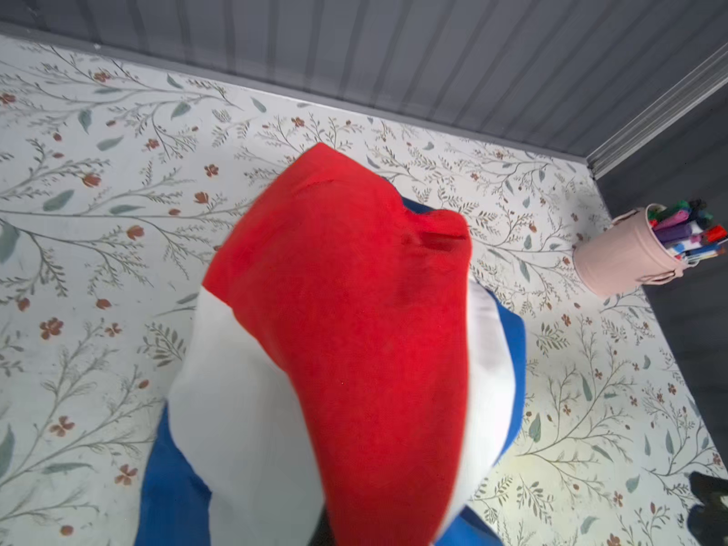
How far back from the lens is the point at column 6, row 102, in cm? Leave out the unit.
33.0
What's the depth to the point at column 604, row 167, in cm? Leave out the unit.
68.2
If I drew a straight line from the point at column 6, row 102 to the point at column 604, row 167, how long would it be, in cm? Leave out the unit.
98.8
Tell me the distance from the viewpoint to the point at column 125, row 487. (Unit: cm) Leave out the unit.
24.2
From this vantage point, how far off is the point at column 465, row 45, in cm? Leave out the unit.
46.2
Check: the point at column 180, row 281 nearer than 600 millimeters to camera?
Yes.
